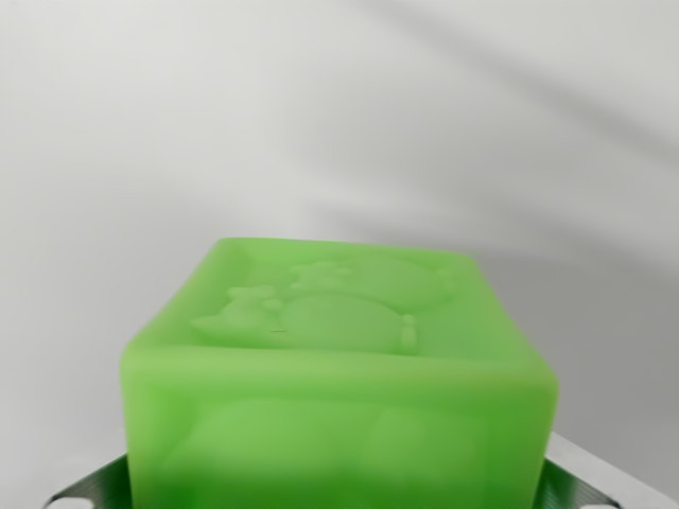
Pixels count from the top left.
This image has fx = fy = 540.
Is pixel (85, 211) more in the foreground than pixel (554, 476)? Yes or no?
No
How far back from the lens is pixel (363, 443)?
3in
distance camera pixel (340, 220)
7in
